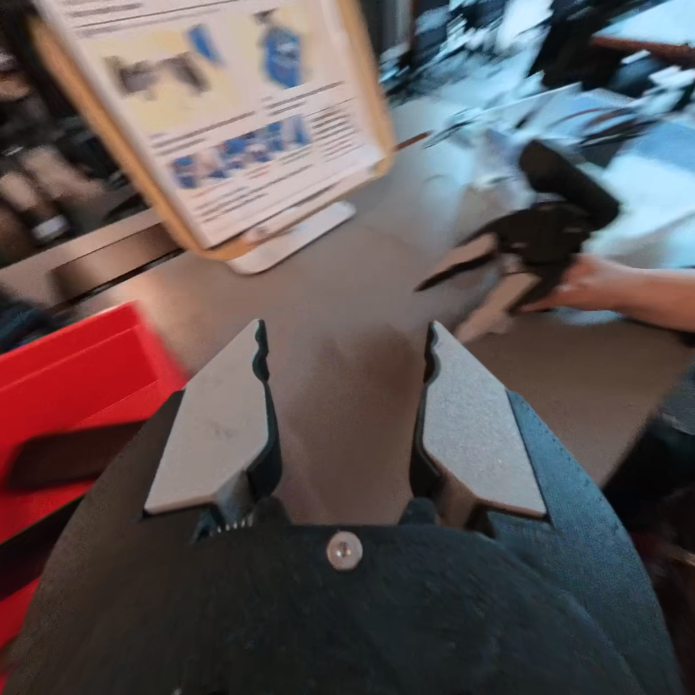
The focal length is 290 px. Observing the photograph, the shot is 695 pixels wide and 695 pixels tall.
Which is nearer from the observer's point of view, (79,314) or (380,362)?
(380,362)

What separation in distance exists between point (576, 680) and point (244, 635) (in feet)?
0.145

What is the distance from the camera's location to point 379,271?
0.424 meters

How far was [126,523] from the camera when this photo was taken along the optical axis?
0.187ft

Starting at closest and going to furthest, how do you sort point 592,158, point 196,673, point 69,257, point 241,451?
point 196,673, point 241,451, point 592,158, point 69,257

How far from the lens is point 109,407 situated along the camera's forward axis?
323 mm

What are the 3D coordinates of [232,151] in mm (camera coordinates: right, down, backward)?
(-125, -215, -319)

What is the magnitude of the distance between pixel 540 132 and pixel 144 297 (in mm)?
653

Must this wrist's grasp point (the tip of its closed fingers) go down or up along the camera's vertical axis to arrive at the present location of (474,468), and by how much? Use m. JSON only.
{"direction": "down", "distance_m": 0.043}

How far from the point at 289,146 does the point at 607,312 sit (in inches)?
17.31

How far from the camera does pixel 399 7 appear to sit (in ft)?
2.488

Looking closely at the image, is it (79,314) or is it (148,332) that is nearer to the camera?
(148,332)

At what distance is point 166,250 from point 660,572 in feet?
2.488

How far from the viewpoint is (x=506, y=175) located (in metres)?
0.463

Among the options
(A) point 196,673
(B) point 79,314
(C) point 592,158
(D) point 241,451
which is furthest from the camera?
(C) point 592,158

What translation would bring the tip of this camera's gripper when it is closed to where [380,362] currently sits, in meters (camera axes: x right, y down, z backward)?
(0.039, 0.033, -0.186)

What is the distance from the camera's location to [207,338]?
1.224 feet

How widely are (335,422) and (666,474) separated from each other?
43.9cm

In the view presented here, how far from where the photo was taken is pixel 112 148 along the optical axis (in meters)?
0.267

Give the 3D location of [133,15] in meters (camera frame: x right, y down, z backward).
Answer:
(-0.188, -0.293, -0.257)

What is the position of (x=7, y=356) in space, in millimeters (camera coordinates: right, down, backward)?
(-285, 8, -244)

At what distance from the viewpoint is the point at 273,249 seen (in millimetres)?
461

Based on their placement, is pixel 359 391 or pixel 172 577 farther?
pixel 359 391

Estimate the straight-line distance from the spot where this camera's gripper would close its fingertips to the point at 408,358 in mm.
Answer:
202

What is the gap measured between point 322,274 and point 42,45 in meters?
0.314

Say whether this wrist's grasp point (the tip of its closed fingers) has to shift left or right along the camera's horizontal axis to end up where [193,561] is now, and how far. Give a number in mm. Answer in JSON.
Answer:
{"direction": "left", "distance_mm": 25}

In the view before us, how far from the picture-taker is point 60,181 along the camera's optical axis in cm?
225.0
